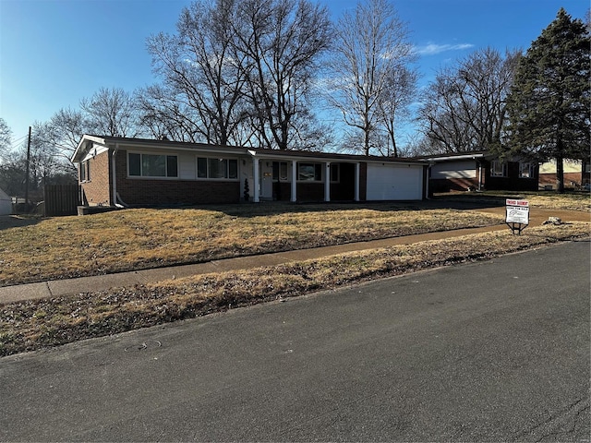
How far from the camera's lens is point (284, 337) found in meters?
4.36

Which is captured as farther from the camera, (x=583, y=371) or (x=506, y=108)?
(x=506, y=108)

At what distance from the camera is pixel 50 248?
9.05 m

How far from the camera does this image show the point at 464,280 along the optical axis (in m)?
6.85

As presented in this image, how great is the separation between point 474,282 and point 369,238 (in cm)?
474

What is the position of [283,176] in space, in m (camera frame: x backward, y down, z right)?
(-21.98, -2.42, -0.67)

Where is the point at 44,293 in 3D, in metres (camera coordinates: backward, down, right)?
(-6.05, 1.06, -3.72)

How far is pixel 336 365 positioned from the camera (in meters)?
3.64

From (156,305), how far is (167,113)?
37174mm

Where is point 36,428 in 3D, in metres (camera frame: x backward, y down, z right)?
(-2.75, 1.40, -1.75)

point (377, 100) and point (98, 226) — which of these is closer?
point (98, 226)

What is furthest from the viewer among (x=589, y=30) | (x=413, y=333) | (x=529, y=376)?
(x=589, y=30)

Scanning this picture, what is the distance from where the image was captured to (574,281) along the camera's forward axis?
21.6 feet

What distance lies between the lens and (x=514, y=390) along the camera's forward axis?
3182mm

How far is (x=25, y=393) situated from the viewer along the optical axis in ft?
10.6

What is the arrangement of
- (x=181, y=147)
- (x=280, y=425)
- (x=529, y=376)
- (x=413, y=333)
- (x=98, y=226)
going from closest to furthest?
(x=280, y=425), (x=529, y=376), (x=413, y=333), (x=98, y=226), (x=181, y=147)

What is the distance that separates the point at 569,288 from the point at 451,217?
31.5ft

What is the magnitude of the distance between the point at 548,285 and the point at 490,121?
44.3 meters

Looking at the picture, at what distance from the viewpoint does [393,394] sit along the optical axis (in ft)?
10.3

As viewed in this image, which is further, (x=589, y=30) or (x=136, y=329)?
(x=589, y=30)

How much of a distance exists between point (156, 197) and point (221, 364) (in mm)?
14998

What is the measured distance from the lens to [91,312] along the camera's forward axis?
507 cm

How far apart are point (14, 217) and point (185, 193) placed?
9.13 meters
